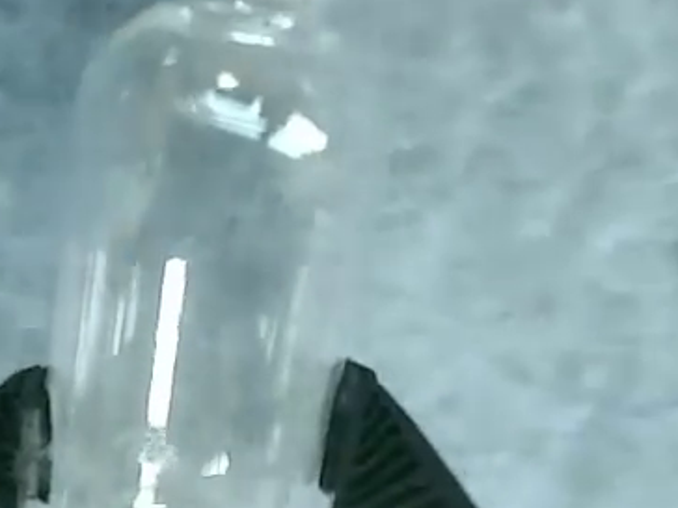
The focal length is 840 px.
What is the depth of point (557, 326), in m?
0.14
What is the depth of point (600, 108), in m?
0.13
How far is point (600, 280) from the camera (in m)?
0.14
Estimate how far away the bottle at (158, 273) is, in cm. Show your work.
True size ≈ 3.8 cm
Edge pixels: (63, 269), (305, 280)
Size in pixels = √((305 − 63)² + (280 − 269)²) = 242 px
Distance from the camera = focal length × true size ÷ size in pixels = 840 × 3.8 ÷ 242 = 13.2 cm
